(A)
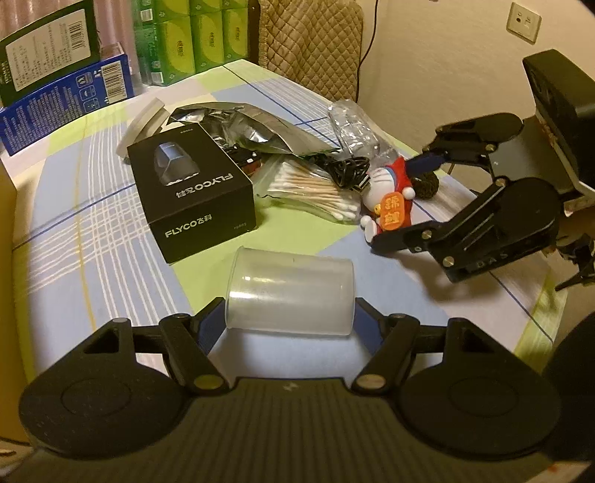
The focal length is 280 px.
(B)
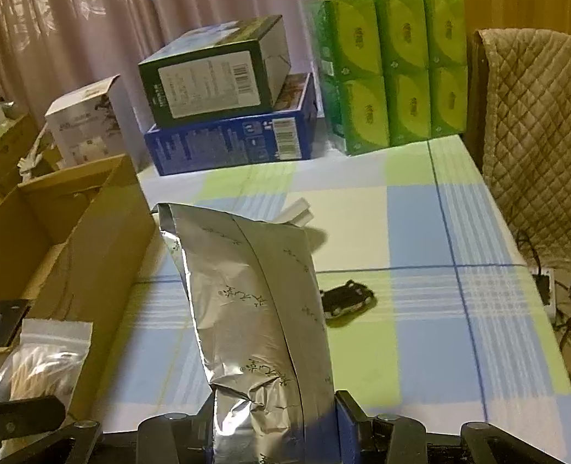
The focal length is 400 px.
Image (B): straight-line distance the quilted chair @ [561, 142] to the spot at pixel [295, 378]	0.846 meters
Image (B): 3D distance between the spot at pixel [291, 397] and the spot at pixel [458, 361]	0.290 meters
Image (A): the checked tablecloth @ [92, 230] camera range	0.211 meters
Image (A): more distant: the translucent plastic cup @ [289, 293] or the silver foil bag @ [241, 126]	The silver foil bag
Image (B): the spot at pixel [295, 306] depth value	0.131 meters
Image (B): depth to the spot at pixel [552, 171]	0.731 meters
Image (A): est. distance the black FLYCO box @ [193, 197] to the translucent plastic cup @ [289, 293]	0.094 meters
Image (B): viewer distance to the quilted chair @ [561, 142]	0.694 meters
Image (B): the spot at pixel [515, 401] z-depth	0.294 meters
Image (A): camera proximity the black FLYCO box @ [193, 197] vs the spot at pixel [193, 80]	The black FLYCO box @ [193, 197]
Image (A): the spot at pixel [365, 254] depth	0.213 meters
